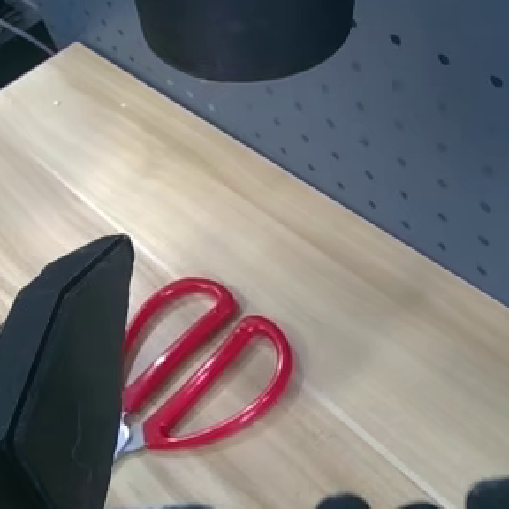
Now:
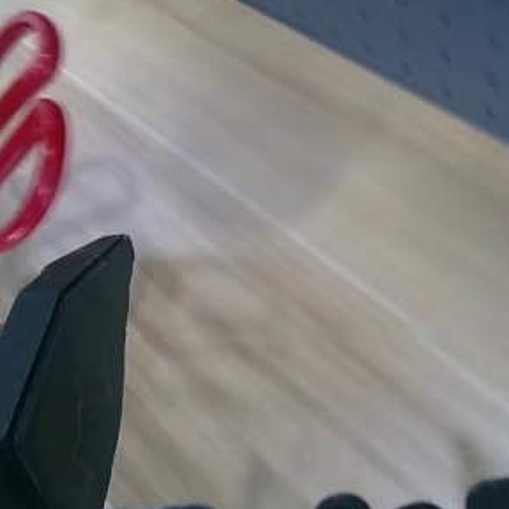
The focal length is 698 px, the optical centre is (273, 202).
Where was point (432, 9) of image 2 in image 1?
[473, 199]
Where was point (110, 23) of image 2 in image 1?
[157, 180]
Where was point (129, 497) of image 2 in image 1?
out of view
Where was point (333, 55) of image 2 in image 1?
[370, 227]
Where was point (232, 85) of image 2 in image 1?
[272, 249]
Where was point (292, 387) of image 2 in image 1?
out of view
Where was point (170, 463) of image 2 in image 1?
out of view
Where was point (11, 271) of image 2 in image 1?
hidden
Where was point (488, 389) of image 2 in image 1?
out of view
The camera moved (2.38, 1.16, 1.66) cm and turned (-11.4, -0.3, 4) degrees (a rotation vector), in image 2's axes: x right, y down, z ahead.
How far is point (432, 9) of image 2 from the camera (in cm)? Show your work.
Same point in image 1: (473, 199)
Lens distortion: small
Corrected for the turn = (473, 199) rotated by (11.4, 0.3, -4) degrees = (476, 44)
Parallax in x = 476 - 432 = 44 px
Pixels from centre = 476 - 273 = 203 px
Depth = (focal length × move right - pixels from centre × move ahead) / parallax = (698 × 2.38 - 203 × 1.66) / 44 = (1661.24 - 336.98) / 44 = 1324.26 / 44 = 30.1 cm
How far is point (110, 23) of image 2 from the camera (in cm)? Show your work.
Same point in image 1: (157, 180)
Lens distortion: small
Corrected for the turn = (157, 180) rotated by (11.4, 0.3, -4) degrees = (152, 47)
Parallax in x = 152 - 110 = 42 px
Pixels from centre = 152 - 273 = -121 px
Depth = (focal length × move right - pixels from centre × move ahead) / parallax = (698 × 2.38 - (-121) × 1.66) / 42 = (1661.24 - (-200.86)) / 42 = 1862.1 / 42 = 44.3 cm
